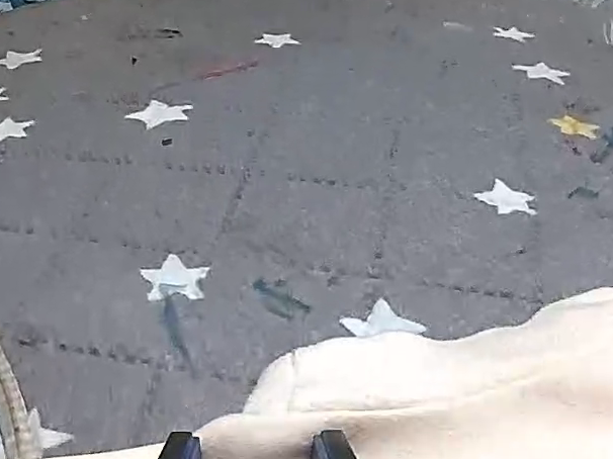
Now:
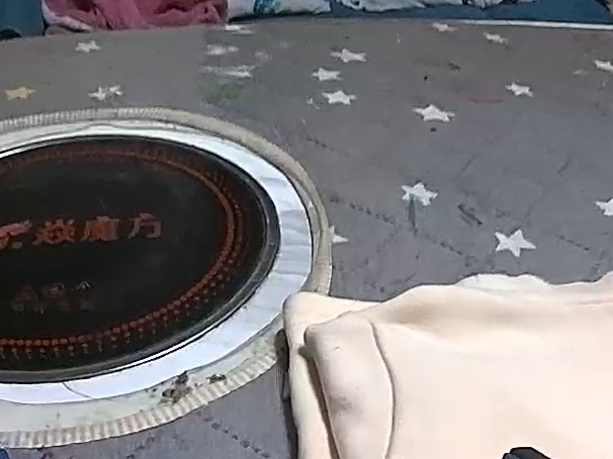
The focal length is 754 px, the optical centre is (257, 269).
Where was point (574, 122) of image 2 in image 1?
[375, 69]
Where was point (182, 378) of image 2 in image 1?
out of view
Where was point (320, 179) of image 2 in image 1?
out of view
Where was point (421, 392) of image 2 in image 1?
out of view
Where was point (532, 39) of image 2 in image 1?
out of view
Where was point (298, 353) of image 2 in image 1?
out of view
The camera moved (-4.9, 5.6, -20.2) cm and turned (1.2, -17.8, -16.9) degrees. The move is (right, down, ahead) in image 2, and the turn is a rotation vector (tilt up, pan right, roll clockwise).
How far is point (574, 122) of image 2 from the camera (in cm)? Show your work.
Match in image 1: (375, 69)
Lens distortion: too large to triangulate
Depth ≈ 52.9 cm
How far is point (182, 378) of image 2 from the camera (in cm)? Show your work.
Match in image 1: out of view, so can't triangulate
Depth ≈ 32.0 cm
